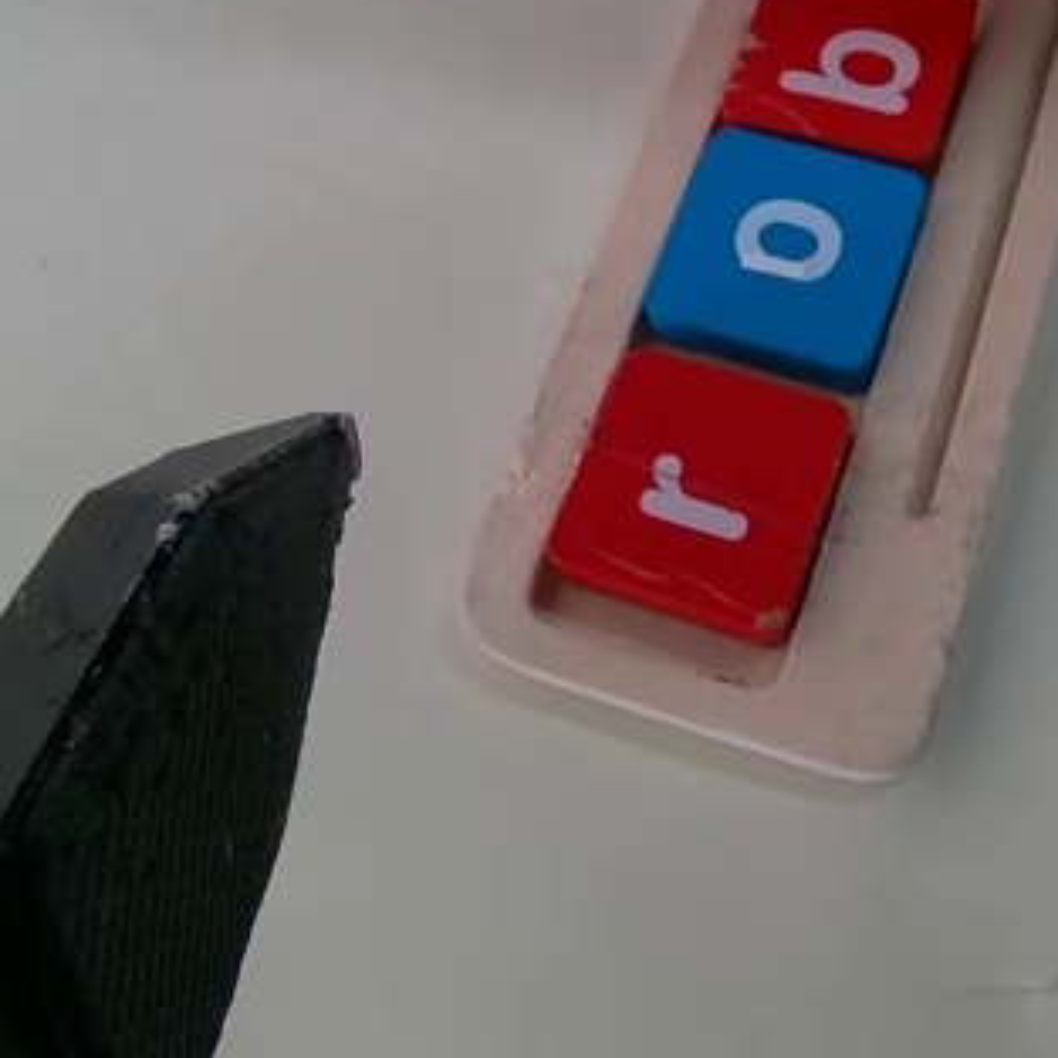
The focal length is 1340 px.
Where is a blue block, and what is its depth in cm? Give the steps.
Pixel: (789, 241)
Opposite edges: (673, 224), (897, 288)
Size in pixels = √((897 − 673)² + (288 − 224)²) = 233 px
Physical size ≈ 3.1 cm
Distance = focal length × physical size / size in pixels = 1340 × 3.1 / 233 = 17.8 cm
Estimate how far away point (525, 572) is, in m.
0.166
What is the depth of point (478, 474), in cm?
17.7
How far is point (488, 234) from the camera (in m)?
0.193
